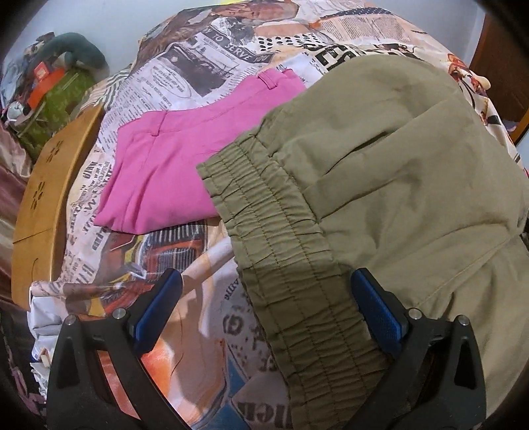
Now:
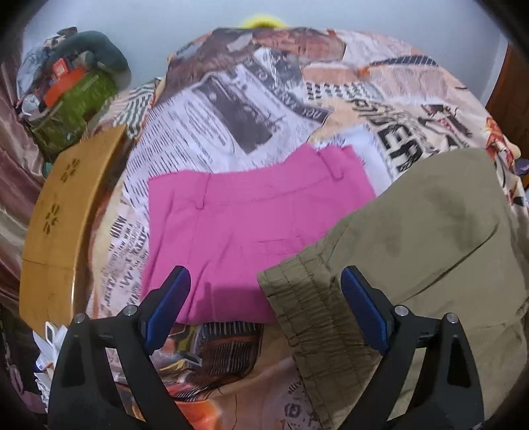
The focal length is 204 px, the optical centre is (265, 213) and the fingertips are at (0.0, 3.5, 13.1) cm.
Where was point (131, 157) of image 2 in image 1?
[105, 117]
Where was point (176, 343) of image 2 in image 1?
[123, 255]
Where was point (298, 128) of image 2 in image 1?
[247, 70]
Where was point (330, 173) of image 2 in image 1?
[266, 86]
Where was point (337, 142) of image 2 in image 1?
[279, 69]
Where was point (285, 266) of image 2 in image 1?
[221, 151]
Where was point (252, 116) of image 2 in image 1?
[209, 69]
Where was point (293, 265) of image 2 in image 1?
[229, 149]
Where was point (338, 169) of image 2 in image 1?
[273, 81]
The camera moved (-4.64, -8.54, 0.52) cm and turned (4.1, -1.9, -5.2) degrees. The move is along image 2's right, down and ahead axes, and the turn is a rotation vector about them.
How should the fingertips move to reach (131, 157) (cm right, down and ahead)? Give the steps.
In image 1: (105, 117)
Lens distortion: too large to triangulate
Depth by eye: about 25.5 cm
Right of the camera: about -20.5 cm
Down from the camera: about -8.5 cm
Offset = (right, down, depth) - fingertips = (-20.5, -8.5, 25.5) - (0.0, 3.5, 13.1) = (-20.5, -12.0, 12.4) cm
Between the fingers? no
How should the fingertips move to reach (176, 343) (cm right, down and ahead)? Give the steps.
In image 1: (123, 255)
Lens distortion: too large to triangulate
Depth by eye: about 15.1 cm
Right of the camera: about -8.5 cm
Down from the camera: about 12.4 cm
Offset = (right, down, depth) - fingertips = (-8.5, 12.4, 15.1) - (0.0, 3.5, 13.1) = (-8.5, 8.9, 2.0) cm
Between the fingers? no
